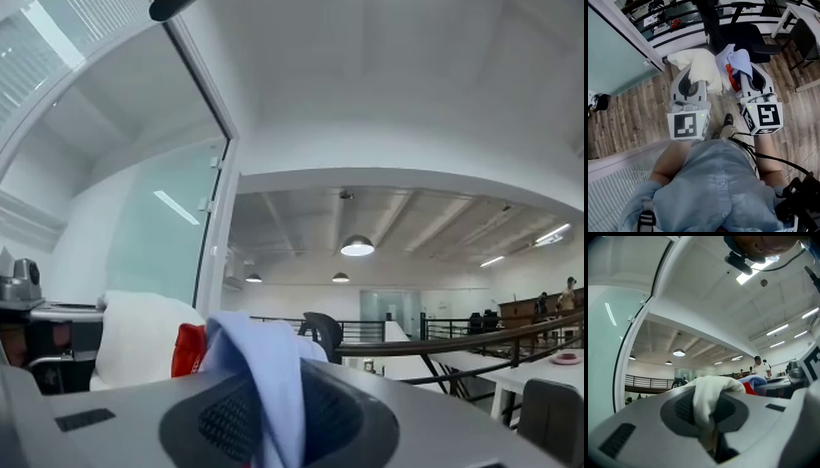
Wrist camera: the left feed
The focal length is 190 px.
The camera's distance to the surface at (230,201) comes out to one hundred twenty-three centimetres.
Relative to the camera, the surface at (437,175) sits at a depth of one hundred twenty-three centimetres.
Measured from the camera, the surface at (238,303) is six hundred thirty-two centimetres away.
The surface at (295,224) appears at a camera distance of four hundred ninety centimetres.
